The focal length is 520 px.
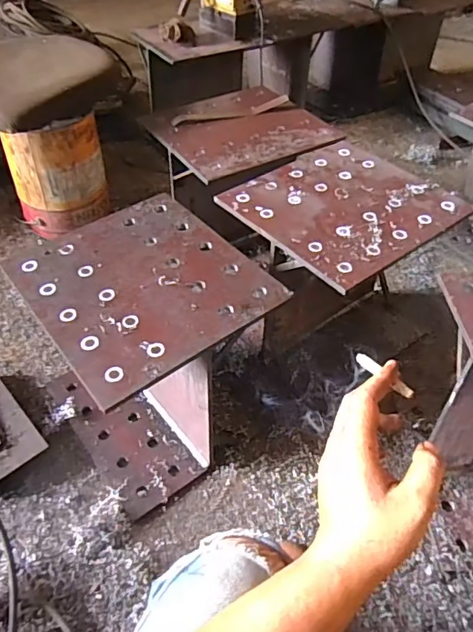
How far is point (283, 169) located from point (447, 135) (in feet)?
4.265

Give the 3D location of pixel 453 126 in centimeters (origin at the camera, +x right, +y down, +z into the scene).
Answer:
(91.7, -80.5, 219.4)

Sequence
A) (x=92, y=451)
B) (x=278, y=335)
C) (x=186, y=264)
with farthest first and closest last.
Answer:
(x=278, y=335)
(x=92, y=451)
(x=186, y=264)

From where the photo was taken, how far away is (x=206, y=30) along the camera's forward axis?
1.961 meters

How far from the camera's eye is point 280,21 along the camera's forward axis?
83.14 inches

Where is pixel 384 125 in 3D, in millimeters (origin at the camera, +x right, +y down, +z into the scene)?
(673, -866, 2343)

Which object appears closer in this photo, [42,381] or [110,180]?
[42,381]

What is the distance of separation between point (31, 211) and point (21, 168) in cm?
16.0

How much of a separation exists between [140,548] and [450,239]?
4.322ft

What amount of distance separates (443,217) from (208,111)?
74.8 centimetres

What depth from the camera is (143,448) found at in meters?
1.145

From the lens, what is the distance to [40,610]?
91.9cm

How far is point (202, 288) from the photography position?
3.052ft

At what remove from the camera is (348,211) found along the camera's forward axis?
109.6 cm

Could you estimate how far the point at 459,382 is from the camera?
88.9 cm

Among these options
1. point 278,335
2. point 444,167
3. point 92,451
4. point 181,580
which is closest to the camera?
point 181,580

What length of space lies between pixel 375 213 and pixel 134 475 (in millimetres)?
750

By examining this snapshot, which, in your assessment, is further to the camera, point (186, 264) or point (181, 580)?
point (186, 264)

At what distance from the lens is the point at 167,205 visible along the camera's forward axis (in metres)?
1.112

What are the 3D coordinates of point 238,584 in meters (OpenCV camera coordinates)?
(0.001, 0.220, 0.439)

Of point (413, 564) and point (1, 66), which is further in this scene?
point (1, 66)

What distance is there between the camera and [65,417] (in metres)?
1.168

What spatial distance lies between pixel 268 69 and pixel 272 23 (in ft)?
0.654
